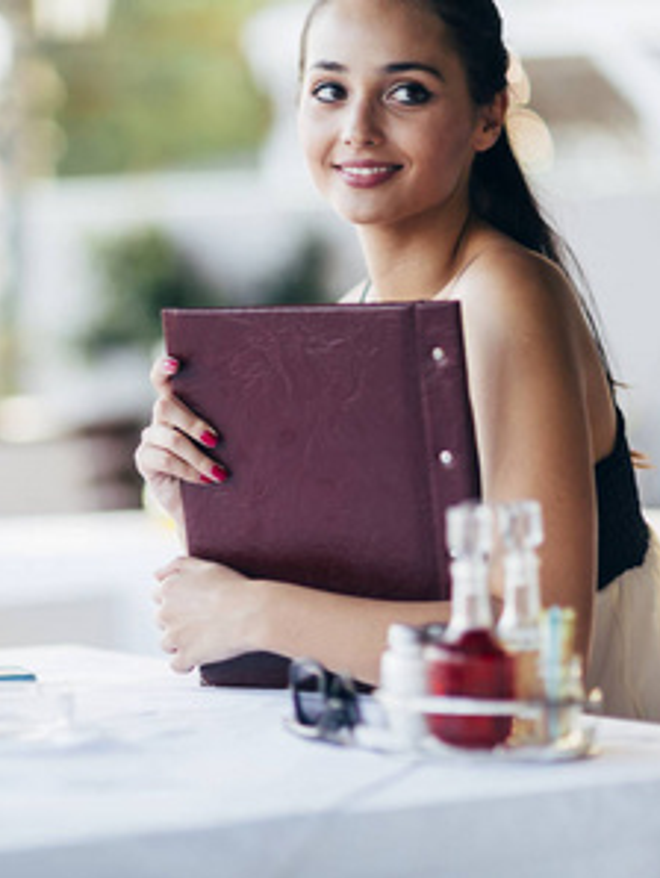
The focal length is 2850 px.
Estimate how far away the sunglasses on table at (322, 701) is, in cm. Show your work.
Edges: (320, 664), (320, 740)
Real span ~ 5.5 cm
Apparent span = 740 - 664 = 76 px
Distance = focal length * real span / apparent span = 2850 * 5.5 / 76 = 206.2 cm
